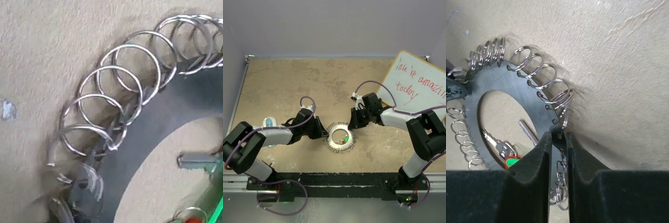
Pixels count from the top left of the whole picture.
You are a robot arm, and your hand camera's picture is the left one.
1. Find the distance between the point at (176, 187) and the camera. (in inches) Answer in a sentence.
Measured from the camera, the point at (176, 187) is 7.8 in away.
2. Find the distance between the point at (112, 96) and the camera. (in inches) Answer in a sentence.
Measured from the camera, the point at (112, 96) is 6.0 in away.
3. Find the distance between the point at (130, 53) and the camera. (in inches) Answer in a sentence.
Measured from the camera, the point at (130, 53) is 6.0 in away.
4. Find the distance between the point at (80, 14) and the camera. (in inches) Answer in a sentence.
Measured from the camera, the point at (80, 14) is 5.2 in away.
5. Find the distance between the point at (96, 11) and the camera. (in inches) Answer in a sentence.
Measured from the camera, the point at (96, 11) is 5.4 in away.
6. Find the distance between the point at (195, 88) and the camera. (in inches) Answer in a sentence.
Measured from the camera, the point at (195, 88) is 6.9 in away.
